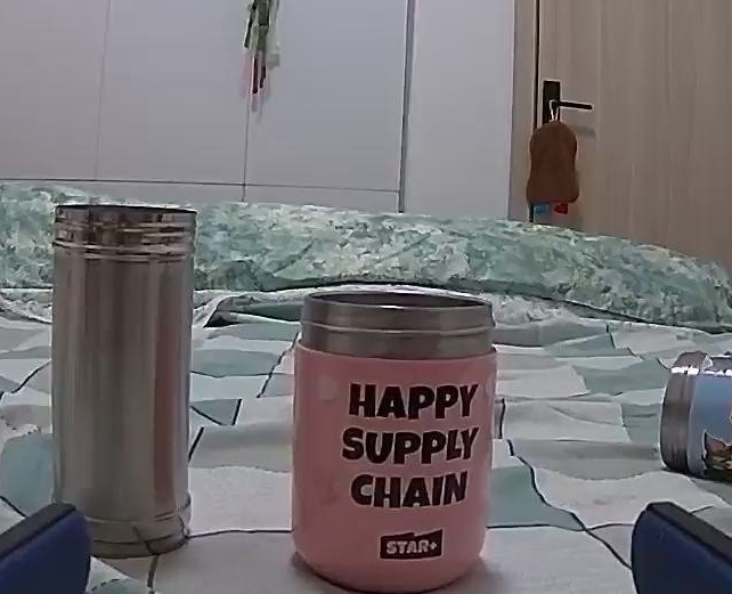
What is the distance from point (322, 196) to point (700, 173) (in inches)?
44.49

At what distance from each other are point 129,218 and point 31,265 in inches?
38.26

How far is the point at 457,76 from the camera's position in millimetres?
2358

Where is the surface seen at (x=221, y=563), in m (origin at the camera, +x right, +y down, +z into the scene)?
(-0.060, 0.110, 0.339)

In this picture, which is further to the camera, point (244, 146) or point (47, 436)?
point (244, 146)

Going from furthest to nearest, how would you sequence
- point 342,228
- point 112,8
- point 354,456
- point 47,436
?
point 112,8 → point 342,228 → point 47,436 → point 354,456

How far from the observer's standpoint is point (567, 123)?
238.2 centimetres

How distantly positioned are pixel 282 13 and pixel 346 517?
220.0 cm

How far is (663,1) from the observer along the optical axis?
236.9 cm

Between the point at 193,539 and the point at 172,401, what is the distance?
64 millimetres

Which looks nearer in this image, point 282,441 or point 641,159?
point 282,441

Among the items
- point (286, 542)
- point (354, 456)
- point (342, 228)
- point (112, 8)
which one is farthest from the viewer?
point (112, 8)

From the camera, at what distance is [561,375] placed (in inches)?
33.36

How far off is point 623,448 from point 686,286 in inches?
30.39

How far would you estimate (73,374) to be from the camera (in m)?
0.343

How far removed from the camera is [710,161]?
2.410m

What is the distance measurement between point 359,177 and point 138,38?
2.474ft

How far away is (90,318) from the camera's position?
33.9 cm

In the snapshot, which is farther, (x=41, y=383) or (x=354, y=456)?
(x=41, y=383)

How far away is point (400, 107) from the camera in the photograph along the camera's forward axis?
2356 mm

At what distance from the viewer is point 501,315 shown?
1126 millimetres

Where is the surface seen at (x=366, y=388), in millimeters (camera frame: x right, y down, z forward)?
(0, 34, 315)

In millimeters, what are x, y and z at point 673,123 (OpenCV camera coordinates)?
(915, -516, 2397)
